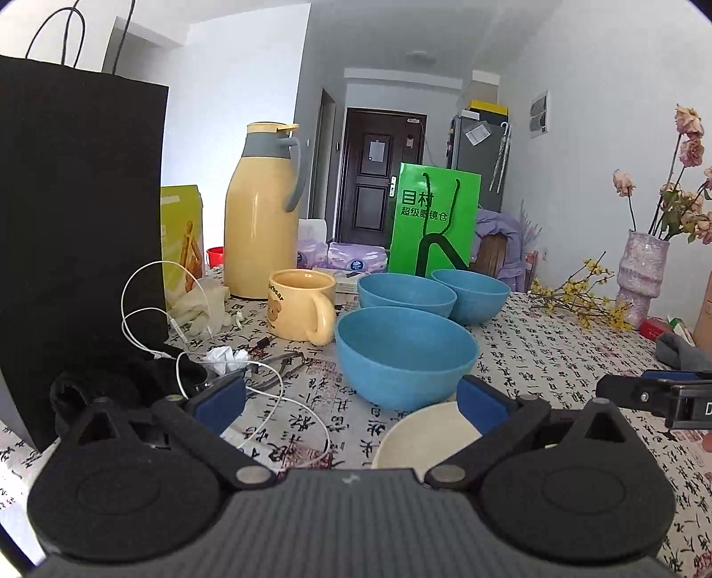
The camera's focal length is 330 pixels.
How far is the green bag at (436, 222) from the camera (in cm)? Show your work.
True size ≈ 16.7 cm
Edge pixels: (394, 217), (475, 227)
Size in pixels = √((475 - 394)² + (227 - 217)²) = 82 px
Distance = focal length × true size / size in pixels = 330 × 16.7 / 82 = 67.2 cm
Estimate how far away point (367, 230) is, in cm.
490.4
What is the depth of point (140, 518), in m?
0.039
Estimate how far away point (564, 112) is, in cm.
154.7
